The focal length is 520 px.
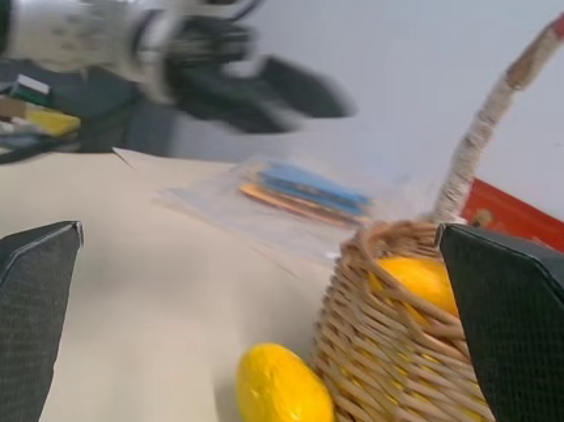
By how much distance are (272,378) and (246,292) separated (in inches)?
7.16

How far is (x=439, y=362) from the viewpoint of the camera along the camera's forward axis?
238 millimetres

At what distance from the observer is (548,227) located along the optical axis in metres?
0.752

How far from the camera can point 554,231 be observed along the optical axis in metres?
0.748

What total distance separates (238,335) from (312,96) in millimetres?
175

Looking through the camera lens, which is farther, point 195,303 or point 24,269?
point 195,303

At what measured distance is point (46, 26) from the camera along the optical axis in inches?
11.39

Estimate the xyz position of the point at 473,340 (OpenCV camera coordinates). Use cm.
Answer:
(3.2, 2.2, 9.2)

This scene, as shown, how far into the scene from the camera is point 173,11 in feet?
0.973

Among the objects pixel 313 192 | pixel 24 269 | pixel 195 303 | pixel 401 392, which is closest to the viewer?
pixel 24 269

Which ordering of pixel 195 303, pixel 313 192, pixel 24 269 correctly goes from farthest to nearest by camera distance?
pixel 313 192, pixel 195 303, pixel 24 269

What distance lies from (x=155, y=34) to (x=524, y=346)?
0.278 meters

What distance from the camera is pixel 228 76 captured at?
0.301 meters

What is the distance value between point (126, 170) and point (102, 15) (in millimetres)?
394

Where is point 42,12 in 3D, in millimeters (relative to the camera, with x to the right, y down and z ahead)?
(-139, -116, 285)

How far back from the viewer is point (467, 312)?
94 millimetres

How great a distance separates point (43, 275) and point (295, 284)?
42.0cm

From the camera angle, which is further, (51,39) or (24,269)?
(51,39)

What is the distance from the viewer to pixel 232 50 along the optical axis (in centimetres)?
30.5

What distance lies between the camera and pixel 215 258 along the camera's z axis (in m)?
0.495

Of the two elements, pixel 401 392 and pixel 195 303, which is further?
pixel 195 303

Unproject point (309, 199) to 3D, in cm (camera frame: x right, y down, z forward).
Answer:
(3.7, -1.7, 73.7)

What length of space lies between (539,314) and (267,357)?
0.218m
